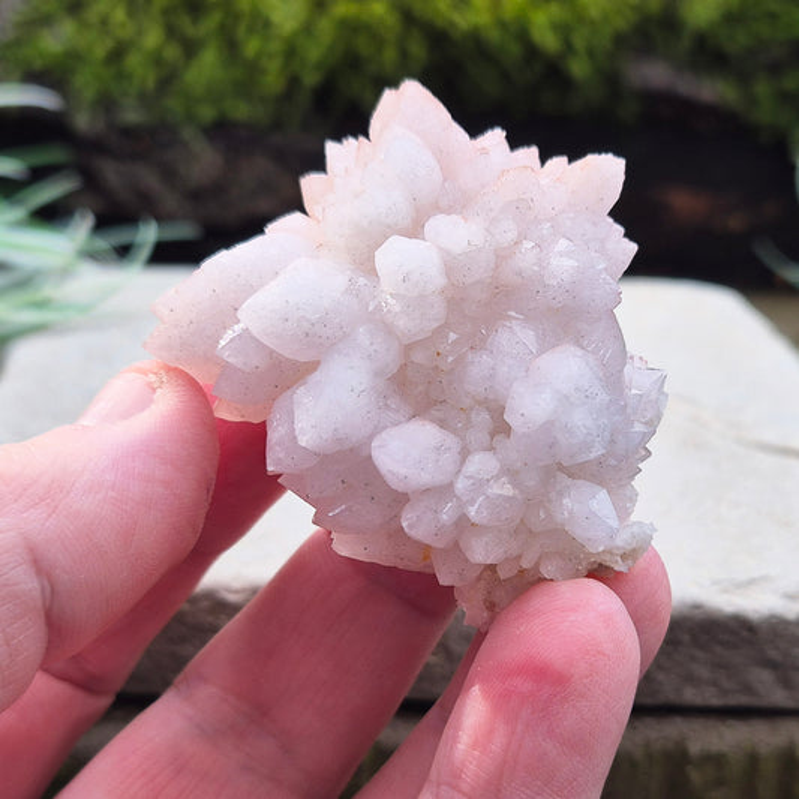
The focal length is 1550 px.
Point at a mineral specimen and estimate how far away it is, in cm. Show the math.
Pixel: (439, 356)
Edges: (305, 180), (601, 567)
Apparent size = sqrt((601 - 305)**2 + (567 - 180)**2) = 487 px
Physical size ~ 5.0 cm
Depth = focal length * physical size / apparent size = 1550 * 5.0 / 487 = 15.9 cm
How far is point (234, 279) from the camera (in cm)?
16.2
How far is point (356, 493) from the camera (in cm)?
16.0
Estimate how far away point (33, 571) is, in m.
0.151
